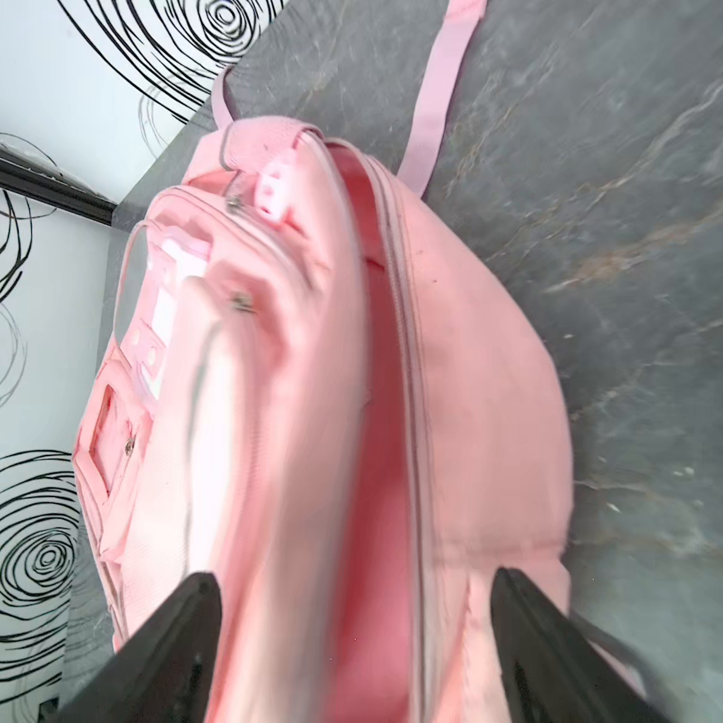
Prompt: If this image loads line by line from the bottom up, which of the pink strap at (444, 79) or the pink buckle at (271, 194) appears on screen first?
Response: the pink buckle

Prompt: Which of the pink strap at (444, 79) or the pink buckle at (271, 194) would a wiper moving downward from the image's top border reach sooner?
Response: the pink strap

